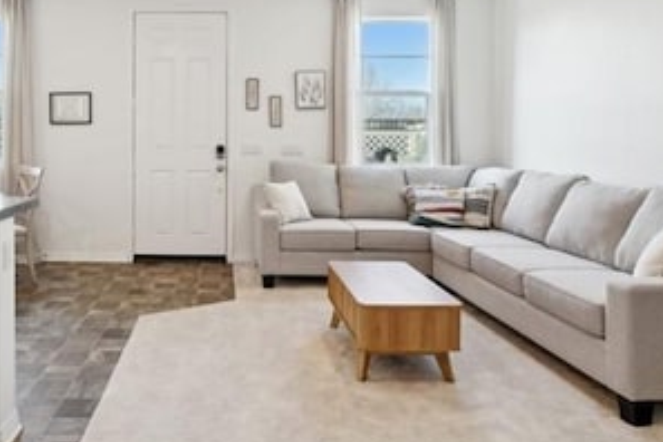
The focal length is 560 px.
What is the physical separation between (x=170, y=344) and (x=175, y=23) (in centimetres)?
318

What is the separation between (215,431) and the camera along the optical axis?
2.39 m

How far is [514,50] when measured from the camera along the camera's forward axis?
210 inches

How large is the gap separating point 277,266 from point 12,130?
2763 millimetres

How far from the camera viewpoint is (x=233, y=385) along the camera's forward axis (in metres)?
2.82

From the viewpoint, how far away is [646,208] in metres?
3.49

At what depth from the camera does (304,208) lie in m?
4.92

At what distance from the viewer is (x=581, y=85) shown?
174 inches

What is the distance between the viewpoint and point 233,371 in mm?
2972

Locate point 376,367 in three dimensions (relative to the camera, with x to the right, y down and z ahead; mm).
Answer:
(186, 726, 3163)

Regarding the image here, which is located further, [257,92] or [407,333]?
[257,92]

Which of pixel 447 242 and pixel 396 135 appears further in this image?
pixel 396 135

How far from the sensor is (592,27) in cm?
423

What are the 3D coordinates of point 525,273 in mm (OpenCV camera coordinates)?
(1029, 248, 3463)

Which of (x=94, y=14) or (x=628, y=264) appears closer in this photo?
(x=628, y=264)

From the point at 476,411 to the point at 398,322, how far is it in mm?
481

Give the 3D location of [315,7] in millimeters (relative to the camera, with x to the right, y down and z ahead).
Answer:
(-172, -2094, 5226)

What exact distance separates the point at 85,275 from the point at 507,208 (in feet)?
11.6

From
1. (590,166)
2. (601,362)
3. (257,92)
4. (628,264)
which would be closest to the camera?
(601,362)

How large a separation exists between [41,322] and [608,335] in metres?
3.13

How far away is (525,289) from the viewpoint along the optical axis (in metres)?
3.45

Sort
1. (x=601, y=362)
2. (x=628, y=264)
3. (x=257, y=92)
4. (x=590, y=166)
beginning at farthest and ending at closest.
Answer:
(x=257, y=92) > (x=590, y=166) > (x=628, y=264) > (x=601, y=362)

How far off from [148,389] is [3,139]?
3.32m
